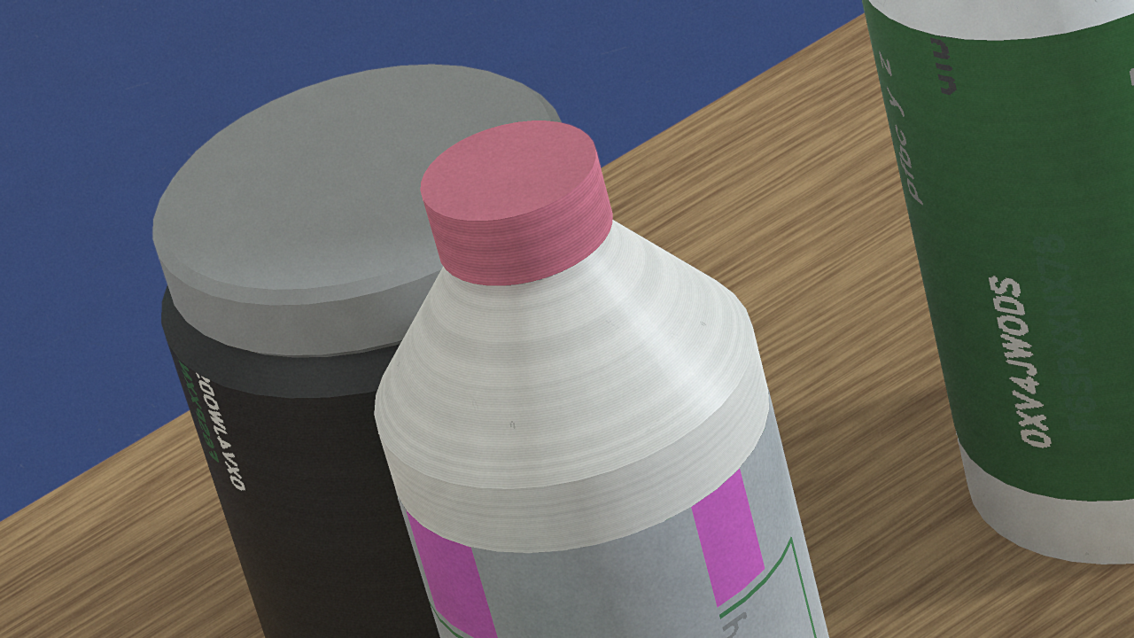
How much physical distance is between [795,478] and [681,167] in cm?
12.7

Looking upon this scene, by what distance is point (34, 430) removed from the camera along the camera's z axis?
2.823m

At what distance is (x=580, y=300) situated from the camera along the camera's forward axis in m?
0.735

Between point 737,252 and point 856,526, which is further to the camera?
point 737,252

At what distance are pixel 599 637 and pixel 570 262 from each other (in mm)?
65

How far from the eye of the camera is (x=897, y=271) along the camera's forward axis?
3.065 ft

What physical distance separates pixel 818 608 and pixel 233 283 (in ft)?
0.391

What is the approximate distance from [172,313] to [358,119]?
51mm

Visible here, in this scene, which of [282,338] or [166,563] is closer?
[282,338]

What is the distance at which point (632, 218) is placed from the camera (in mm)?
975

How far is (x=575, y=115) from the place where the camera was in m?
2.997

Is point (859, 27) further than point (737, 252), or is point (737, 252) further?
point (859, 27)

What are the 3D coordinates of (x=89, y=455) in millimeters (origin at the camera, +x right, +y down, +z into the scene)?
(-300, 86, 2784)

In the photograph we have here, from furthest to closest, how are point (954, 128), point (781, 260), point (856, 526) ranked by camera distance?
point (781, 260) → point (856, 526) → point (954, 128)

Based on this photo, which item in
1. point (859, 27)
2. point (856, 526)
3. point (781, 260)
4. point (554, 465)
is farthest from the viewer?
point (859, 27)

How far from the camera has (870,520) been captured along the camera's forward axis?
86.4cm

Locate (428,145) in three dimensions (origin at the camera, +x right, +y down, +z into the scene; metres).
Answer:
(-0.026, -0.032, 0.820)

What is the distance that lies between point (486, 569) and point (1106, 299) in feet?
0.431

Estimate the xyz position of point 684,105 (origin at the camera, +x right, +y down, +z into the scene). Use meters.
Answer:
(0.079, -0.143, 2.975)

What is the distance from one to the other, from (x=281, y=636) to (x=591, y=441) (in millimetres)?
134

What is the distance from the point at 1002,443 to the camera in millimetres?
832

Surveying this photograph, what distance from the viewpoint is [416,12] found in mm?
3166

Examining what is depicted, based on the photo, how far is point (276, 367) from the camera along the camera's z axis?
79.9cm
